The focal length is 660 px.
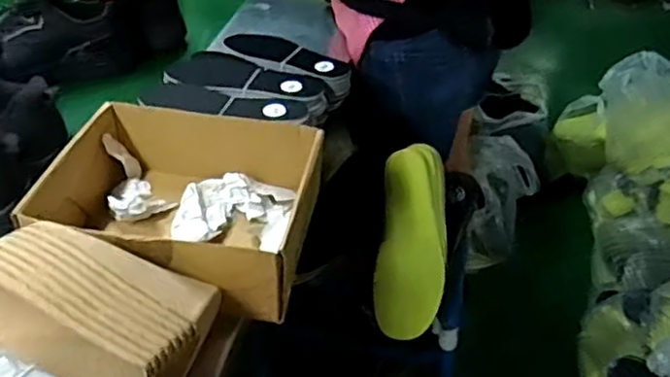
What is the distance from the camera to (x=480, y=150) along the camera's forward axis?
1722 mm

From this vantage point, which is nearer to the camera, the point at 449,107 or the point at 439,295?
the point at 439,295

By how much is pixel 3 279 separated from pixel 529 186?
150.7 centimetres

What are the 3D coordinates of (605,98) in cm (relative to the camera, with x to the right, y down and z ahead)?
(69.6, -23.1, 170.6)

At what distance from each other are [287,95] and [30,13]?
17.07 inches

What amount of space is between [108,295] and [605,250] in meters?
1.374

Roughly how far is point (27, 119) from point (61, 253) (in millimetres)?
300

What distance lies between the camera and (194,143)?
814 mm

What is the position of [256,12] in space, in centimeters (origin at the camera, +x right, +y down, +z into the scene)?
(-14.8, -33.3, 125.5)

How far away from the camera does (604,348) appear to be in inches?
54.74

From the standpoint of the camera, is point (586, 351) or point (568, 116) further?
point (568, 116)

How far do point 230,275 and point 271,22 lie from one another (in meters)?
0.719

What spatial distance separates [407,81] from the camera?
106.4cm

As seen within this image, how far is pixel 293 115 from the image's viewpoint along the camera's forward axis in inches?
31.41

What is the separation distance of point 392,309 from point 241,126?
33.8 cm

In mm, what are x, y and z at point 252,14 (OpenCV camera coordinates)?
(-152, -323, 1228)

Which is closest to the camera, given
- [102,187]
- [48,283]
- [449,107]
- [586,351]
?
[48,283]

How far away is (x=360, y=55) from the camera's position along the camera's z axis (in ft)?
3.513

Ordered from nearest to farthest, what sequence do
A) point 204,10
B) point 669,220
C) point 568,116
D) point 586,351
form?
point 586,351
point 669,220
point 568,116
point 204,10

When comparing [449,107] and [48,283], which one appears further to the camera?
[449,107]

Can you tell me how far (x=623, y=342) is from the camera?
1.377 m

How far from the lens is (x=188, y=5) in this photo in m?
2.580

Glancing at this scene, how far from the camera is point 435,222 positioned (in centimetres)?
101.4
